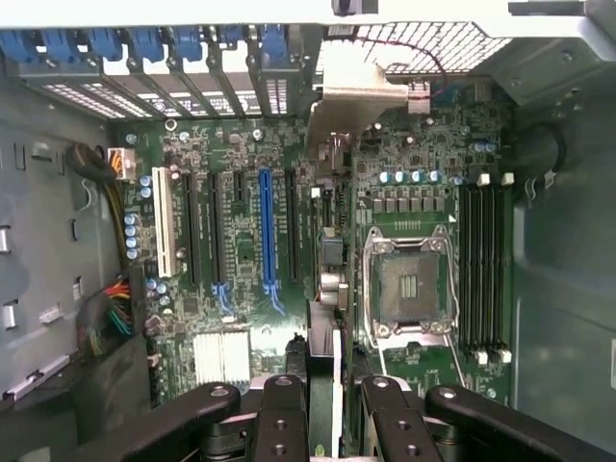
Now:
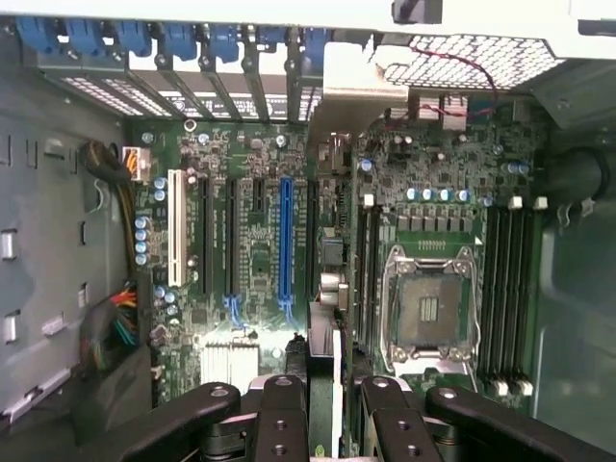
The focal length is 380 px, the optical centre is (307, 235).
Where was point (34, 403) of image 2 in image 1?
[35, 385]
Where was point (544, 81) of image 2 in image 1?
[497, 61]
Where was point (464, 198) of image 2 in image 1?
[435, 179]
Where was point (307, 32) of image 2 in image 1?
[263, 28]
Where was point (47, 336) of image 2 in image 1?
[45, 324]
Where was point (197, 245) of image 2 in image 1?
[184, 238]
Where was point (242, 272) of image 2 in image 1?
[228, 261]
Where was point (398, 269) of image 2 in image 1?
[377, 250]
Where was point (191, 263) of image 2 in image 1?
[179, 255]
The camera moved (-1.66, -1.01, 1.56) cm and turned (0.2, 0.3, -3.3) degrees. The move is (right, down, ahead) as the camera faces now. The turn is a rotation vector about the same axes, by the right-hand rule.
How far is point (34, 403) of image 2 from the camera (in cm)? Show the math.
Match in image 1: (35, 385)
Lens distortion: small
With the camera's turn undone = (35, 385) rotated by (-0.2, -0.3, 3.3) degrees = (23, 371)
Shift in y = 371 - 403 = -32 px
Pixels from centre = 371 - 235 = 136 px
Depth = (focal length × move down - pixels from centre × move ahead) / shift = (380 × (-1.01) - 136 × 1.56) / (-32) = (-383.8 - 212.16) / (-32) = -595.96 / (-32) = 18.6 cm
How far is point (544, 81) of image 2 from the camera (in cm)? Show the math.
Match in image 1: (497, 61)
Lens distortion: small
With the camera's turn undone = (497, 61) rotated by (-0.2, -0.3, 3.3) degrees = (504, 74)
Shift in x = 504 - 544 = -40 px
Pixels from centre = 504 - 307 = 197 px
Depth = (focal length × move right - pixels from centre × move ahead) / shift = (380 × (-1.66) - 197 × 1.56) / (-40) = (-630.8 - 307.32) / (-40) = -938.12 / (-40) = 23.5 cm
